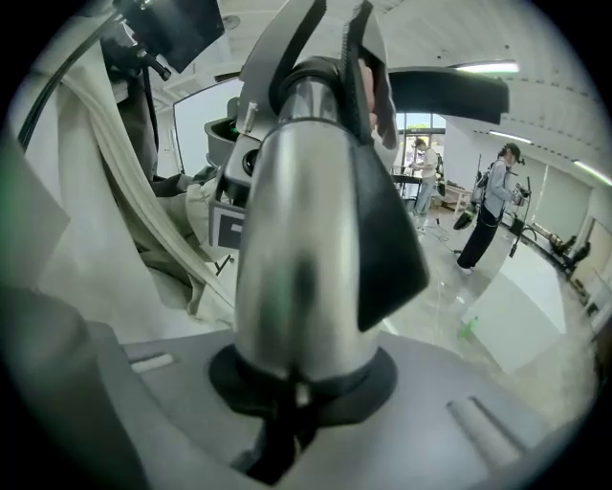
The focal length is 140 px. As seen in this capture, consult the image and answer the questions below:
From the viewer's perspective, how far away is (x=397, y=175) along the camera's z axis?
2.340 m
